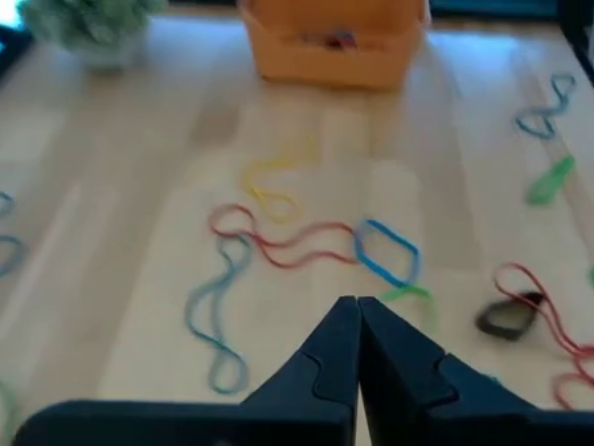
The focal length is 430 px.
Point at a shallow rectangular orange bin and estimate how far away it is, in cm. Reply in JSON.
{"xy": [385, 21], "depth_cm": 55.3}
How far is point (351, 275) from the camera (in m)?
0.350
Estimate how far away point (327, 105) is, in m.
0.485
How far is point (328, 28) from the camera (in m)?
0.571
